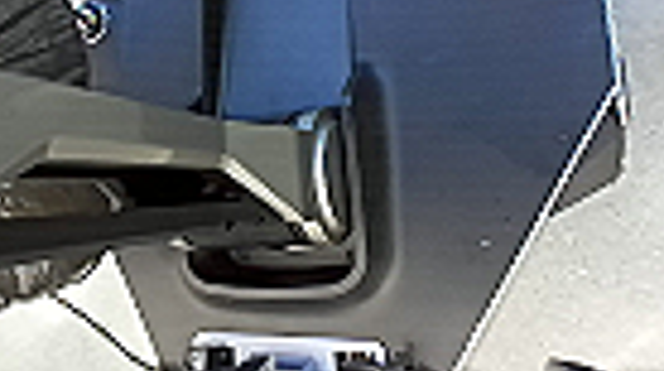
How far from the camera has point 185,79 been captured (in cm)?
52.0

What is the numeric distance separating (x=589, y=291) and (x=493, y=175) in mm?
336

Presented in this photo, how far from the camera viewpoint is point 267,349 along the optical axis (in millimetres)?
464

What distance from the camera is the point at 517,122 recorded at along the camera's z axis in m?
0.36

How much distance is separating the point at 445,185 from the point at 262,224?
0.16m

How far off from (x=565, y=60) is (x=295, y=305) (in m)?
0.33

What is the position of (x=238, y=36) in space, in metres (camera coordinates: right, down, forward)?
(-0.114, -0.183, 0.533)

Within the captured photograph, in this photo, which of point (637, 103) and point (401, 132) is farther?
point (637, 103)

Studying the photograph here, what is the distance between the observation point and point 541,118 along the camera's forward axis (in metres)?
0.36

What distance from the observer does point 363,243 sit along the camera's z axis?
0.39 metres

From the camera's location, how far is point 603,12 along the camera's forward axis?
0.34 meters

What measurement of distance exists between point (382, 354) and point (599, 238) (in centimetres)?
36.5

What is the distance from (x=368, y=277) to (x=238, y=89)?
0.884 feet

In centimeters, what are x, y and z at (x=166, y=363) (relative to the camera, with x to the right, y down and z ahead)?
(-20.4, 21.9, 55.2)

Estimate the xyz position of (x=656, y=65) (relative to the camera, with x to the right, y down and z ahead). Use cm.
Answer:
(41.4, -15.4, 53.4)

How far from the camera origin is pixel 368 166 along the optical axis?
0.40 metres

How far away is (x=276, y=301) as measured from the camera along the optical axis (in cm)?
44.6

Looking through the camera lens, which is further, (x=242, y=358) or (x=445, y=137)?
(x=242, y=358)

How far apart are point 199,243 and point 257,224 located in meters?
0.08

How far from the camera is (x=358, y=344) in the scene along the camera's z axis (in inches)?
16.34

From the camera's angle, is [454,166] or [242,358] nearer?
[454,166]
